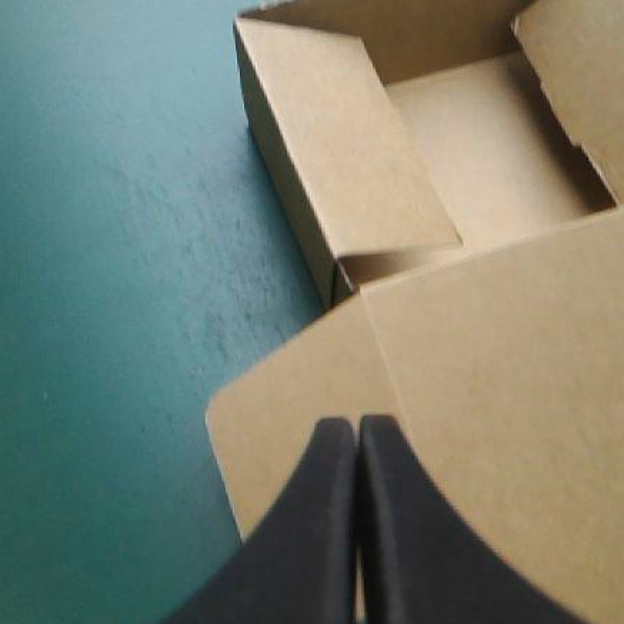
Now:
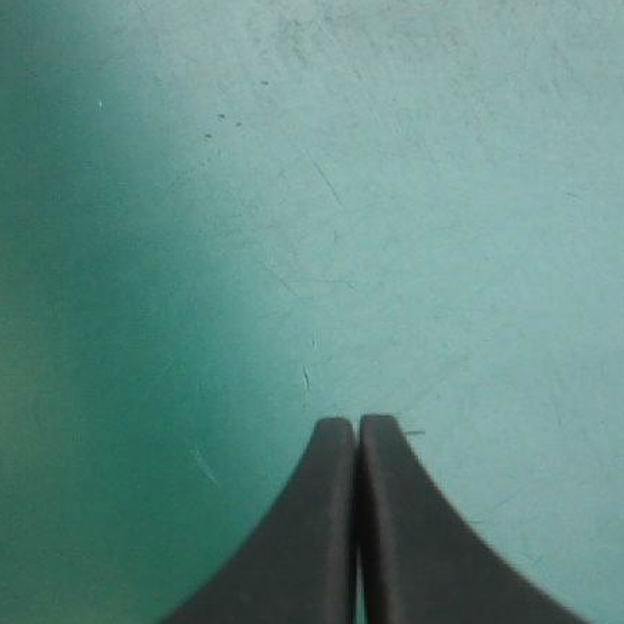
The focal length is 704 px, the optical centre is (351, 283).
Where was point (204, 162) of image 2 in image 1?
[139, 457]
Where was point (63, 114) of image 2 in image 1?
[15, 409]
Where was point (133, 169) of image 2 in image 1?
[77, 465]
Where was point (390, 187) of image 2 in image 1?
hidden
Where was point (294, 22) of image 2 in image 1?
[218, 317]
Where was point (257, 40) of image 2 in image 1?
[187, 335]
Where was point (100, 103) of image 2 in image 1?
[49, 397]
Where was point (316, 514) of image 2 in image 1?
on the gripper
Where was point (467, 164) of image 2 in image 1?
hidden
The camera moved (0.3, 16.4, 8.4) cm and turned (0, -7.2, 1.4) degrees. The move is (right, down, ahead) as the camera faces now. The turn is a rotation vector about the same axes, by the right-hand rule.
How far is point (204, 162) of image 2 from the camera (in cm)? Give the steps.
Same point in image 1: (139, 457)
Lens distortion: small
With the camera's turn undone = (139, 457) rotated by (0, 7.2, -1.4) degrees = (237, 456)
Shift in y = 456 - 162 = 294 px
Pixels from centre = 456 - 283 = 173 px
Depth = (focal length · move down - pixels from centre · move ahead) / shift = (704 · 16.4 - 173 · 8.4) / 294 = (11545.6 - 1453.2) / 294 = 10092.4 / 294 = 34.3 cm
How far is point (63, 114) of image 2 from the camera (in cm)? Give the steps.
Same point in image 1: (15, 409)
Lens distortion: small
With the camera's turn undone = (15, 409) rotated by (0, 7.2, -1.4) degrees = (121, 410)
Shift in y = 410 - 114 = 296 px
Pixels from centre = 410 - 283 = 127 px
Depth = (focal length · move down - pixels from centre · move ahead) / shift = (704 · 16.4 - 127 · 8.4) / 296 = (11545.6 - 1066.8) / 296 = 10478.8 / 296 = 35.4 cm
